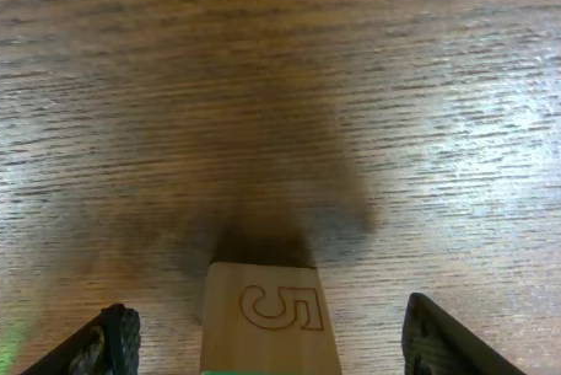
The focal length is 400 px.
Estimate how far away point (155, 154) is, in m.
0.084
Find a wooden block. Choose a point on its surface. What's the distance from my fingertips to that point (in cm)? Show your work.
Where the fingertips would meet: at (253, 325), depth: about 9.5 cm
Wooden block: at (269, 341), depth: about 8.4 cm
Ahead = object depth - fingertip depth = 8.4 - 9.5 = -1.1 cm
Right of the fingertips: about 0.3 cm
Down from the fingertips: about 0.0 cm
Straight-line distance = sqrt(ahead^2 + right^2 + down^2) = sqrt((-1.1)^2 + 0.3^2 + 0.0^2) = 1.1 cm
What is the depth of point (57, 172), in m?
0.086
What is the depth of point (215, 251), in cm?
10.0
